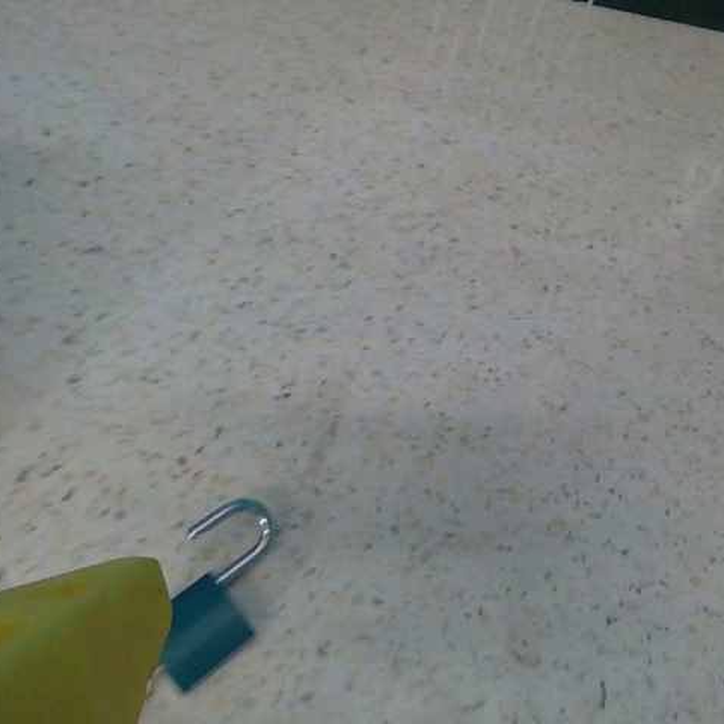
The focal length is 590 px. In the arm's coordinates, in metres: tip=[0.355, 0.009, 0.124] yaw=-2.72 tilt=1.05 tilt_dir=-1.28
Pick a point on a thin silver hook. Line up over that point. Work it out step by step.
Thin silver hook: at (239, 506)
Going straight down, the gripper lands at: (380, 669)
Error right in the picture ≈ -0.049 m
Error up in the picture ≈ 0.044 m
Picture right, in the arm's axes = (cos(yaw), sin(yaw)) = (cos(-2.72), sin(-2.72)) = (-0.912, -0.409)
Picture up, in the arm's axes = (-sin(yaw), cos(yaw)) = (0.409, -0.912)
Move = error right × picture right + error up × picture up = -0.049 × (-0.912, -0.409) + 0.044 × (0.409, -0.912) = (0.063, -0.020) m
Goal = tip + move = (0.355, 0.009) + (0.063, -0.020) = (0.418, -0.011) m
Distance to move = √(0.063² + (-0.020)²) = 0.066 m
Lined up to begin with (within 0.02 m)? 0.066 ≥ 0.02, so no
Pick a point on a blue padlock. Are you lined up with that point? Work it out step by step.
Blue padlock: at (208, 629)
Going straight down, the gripper lands at: (380, 669)
Error right in the picture ≈ -0.052 m
Error up in the picture ≈ 0.008 m
Picture right, in the arm's axes = (cos(yaw), sin(yaw)) = (cos(-2.72), sin(-2.72)) = (-0.912, -0.409)
Picture up, in the arm's axes = (-sin(yaw), cos(yaw)) = (0.409, -0.912)
Move = error right × picture right + error up × picture up = -0.052 × (-0.912, -0.409) + 0.008 × (0.409, -0.912) = (0.051, 0.014) m
Goal = tip + move = (0.355, 0.009) + (0.051, 0.014) = (0.406, 0.023) m
Distance to move = √(0.051² + 0.014²) = 0.053 m
Lined up (within 0.02 m)? 0.053 ≥ 0.02, so no
